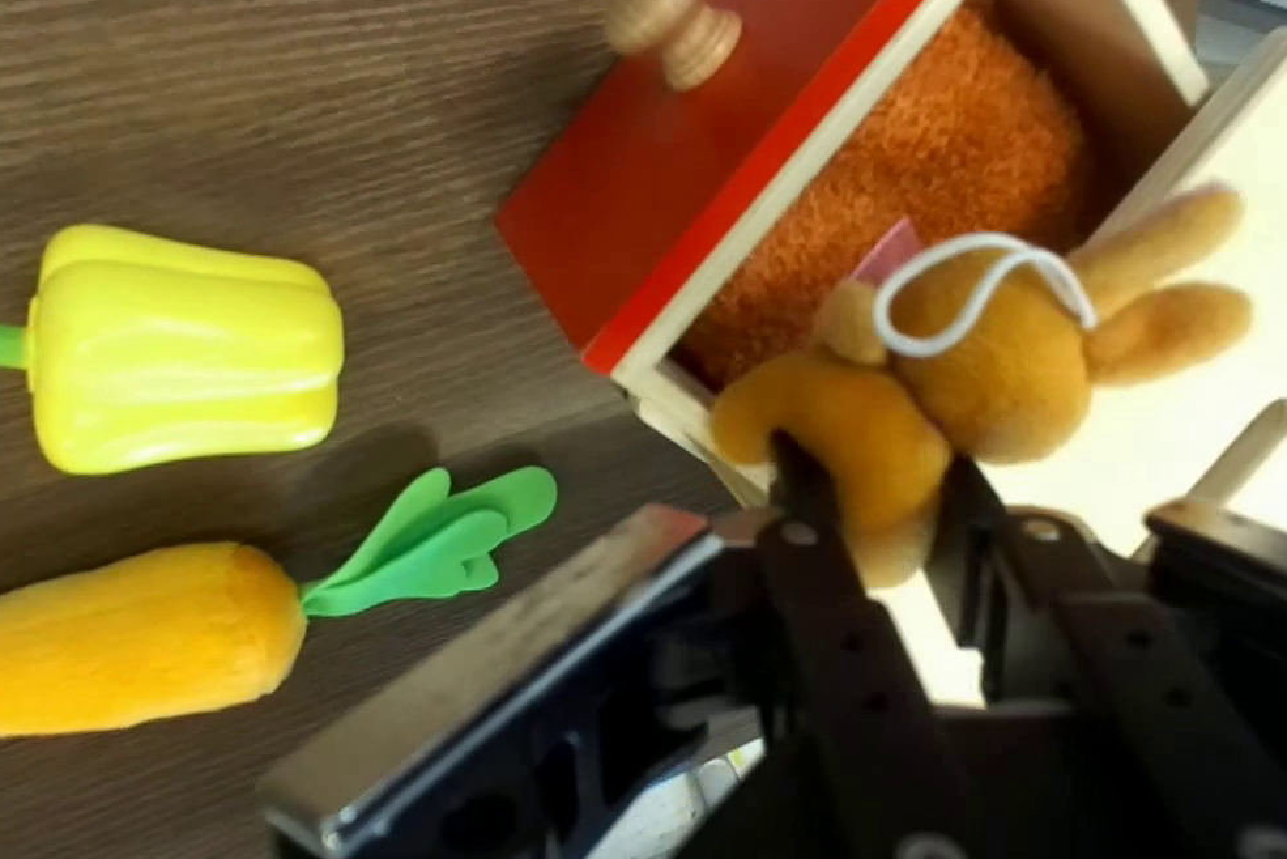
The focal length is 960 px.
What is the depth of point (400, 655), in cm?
29.9
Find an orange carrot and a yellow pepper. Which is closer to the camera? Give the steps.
Orange carrot: pixel (101, 638), depth ~ 22.5 cm
Yellow pepper: pixel (187, 349), depth ~ 19.1 cm
Compare the depths: 19.1 < 22.5
Closer to the camera: yellow pepper
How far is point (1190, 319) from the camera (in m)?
0.151
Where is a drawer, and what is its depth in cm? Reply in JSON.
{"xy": [715, 127], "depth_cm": 18.2}
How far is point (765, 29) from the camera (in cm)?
18.8
